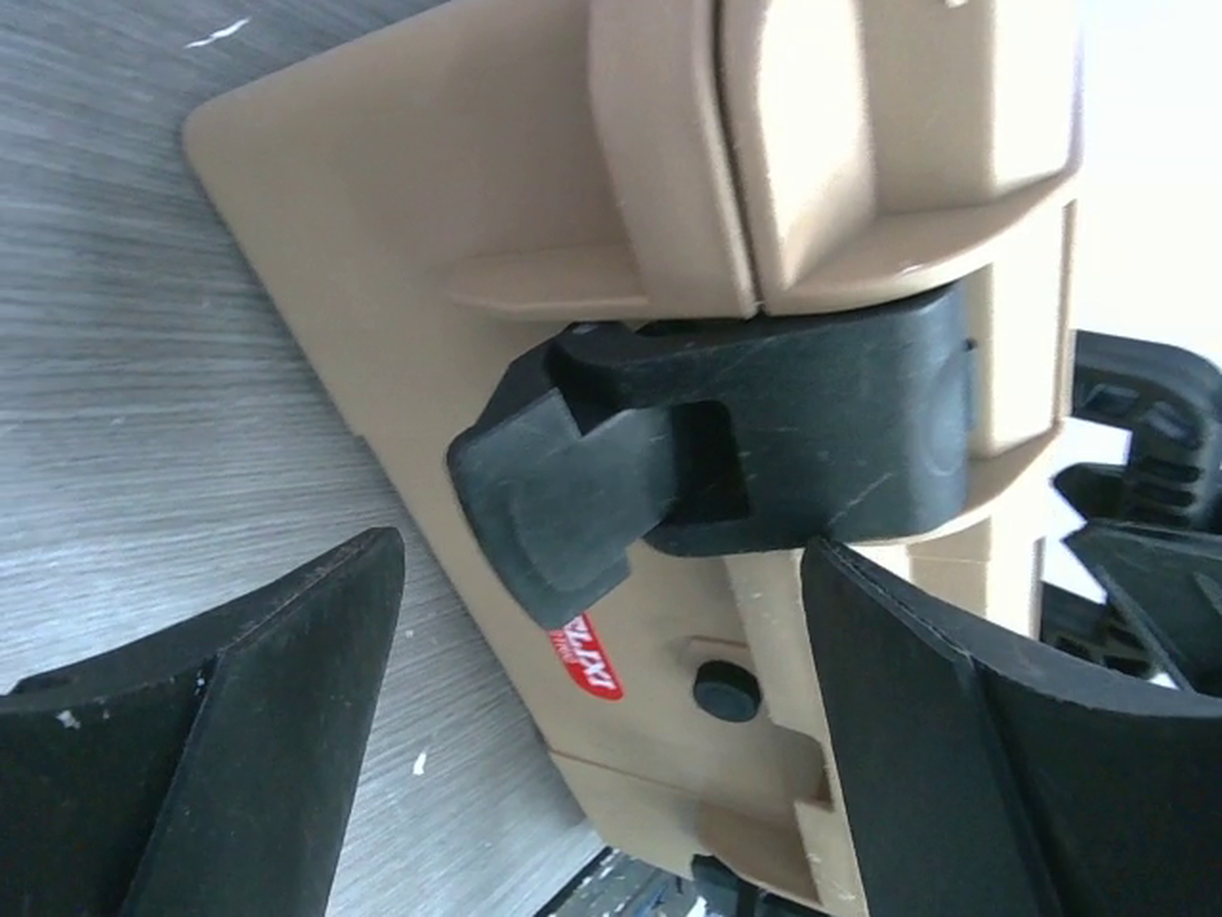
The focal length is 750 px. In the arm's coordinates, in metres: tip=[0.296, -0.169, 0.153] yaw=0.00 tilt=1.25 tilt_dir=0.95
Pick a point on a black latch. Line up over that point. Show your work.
Black latch: at (760, 434)
Spot straight below the gripper: (600, 546)
Offset right in the image ≈ -0.002 m
Offset up in the image ≈ 0.022 m
Image right, in the arm's axes = (cos(yaw), sin(yaw)) = (cos(0.00), sin(0.00)) = (1.000, 0.000)
Image up, in the arm's axes = (-sin(yaw), cos(yaw)) = (0.000, 1.000)
Move = offset right × image right + offset up × image up = -0.002 × (1.000, 0.000) + 0.022 × (0.000, 1.000) = (-0.002, 0.022) m
Goal = tip + move = (0.296, -0.169) + (-0.002, 0.022) = (0.294, -0.147) m
Length of the move = √((-0.002)² + 0.022²) = 0.022 m
Lined up to begin with (within 0.02 m)? 0.022 ≥ 0.02, so no
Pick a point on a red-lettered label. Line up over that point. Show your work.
Red-lettered label: at (579, 648)
Spot straight below the gripper: (600, 546)
Offset right in the image ≈ 0.110 m (measured parallel to the ground, though from here the point appears left of the landing spot)
Offset up in the image ≈ -0.054 m
Image right, in the arm's axes = (cos(yaw), sin(yaw)) = (cos(0.00), sin(0.00)) = (1.000, 0.000)
Image up, in the arm's axes = (-sin(yaw), cos(yaw)) = (0.000, 1.000)
Move = offset right × image right + offset up × image up = 0.110 × (1.000, 0.000) + (-0.054) × (0.000, 1.000) = (0.110, -0.054) m
Goal = tip + move = (0.296, -0.169) + (0.110, -0.054) = (0.406, -0.223) m
Length of the move = √(0.110² + (-0.054)²) = 0.123 m
Lined up to begin with (within 0.02 m)? 0.123 ≥ 0.02, so no
